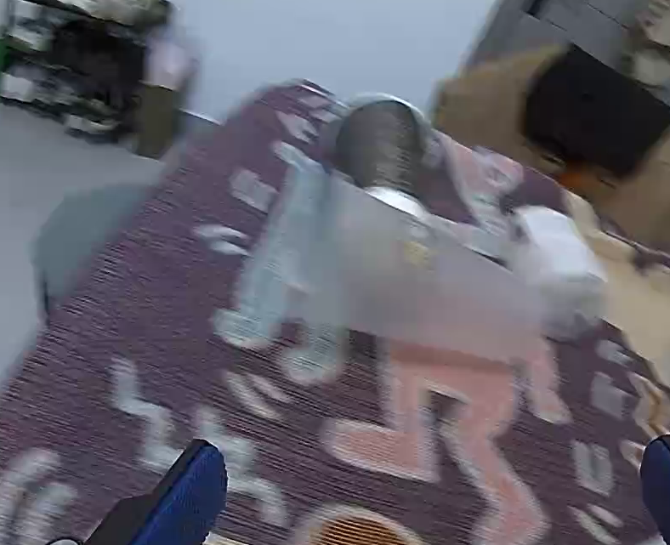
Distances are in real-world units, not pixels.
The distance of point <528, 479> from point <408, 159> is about 23.5 cm.
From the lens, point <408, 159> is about 37.5 cm away.
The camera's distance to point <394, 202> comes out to 33.7 cm.
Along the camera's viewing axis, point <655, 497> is 9.1 cm out.
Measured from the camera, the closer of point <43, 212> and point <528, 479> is point <528, 479>.
